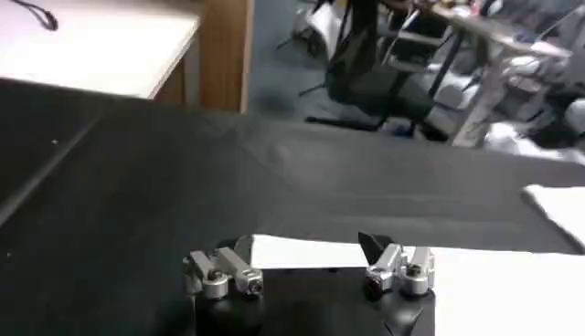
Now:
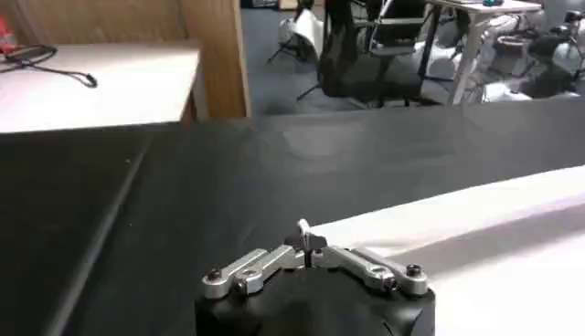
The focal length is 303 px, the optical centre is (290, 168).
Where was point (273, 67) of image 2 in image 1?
[282, 54]
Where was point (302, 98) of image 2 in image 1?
[304, 94]
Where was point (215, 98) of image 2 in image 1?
[209, 76]
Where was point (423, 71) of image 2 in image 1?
[433, 95]
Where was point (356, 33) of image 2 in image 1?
[376, 39]
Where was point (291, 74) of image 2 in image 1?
[298, 67]
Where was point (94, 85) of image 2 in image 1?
[54, 28]
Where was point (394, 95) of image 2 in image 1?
[400, 112]
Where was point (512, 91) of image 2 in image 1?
[517, 136]
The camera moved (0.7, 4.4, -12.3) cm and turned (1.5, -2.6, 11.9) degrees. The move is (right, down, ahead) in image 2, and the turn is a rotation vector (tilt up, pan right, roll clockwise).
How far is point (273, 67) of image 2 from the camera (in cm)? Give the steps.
Match in image 1: (282, 54)
Lens distortion: small
With the camera's turn undone = (282, 54) rotated by (-1.5, 2.6, -11.9) degrees = (273, 66)
Parallax in y = 66 - 67 = -1 px, too small to triangulate
Depth by eye: about 338.6 cm
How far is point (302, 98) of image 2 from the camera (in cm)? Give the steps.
Match in image 1: (304, 94)
Lens distortion: small
With the camera's turn undone = (304, 94) rotated by (-1.5, 2.6, -11.9) degrees = (303, 99)
Parallax in x = 303 - 302 = 1 px, too small to triangulate
Depth by eye: about 269.7 cm
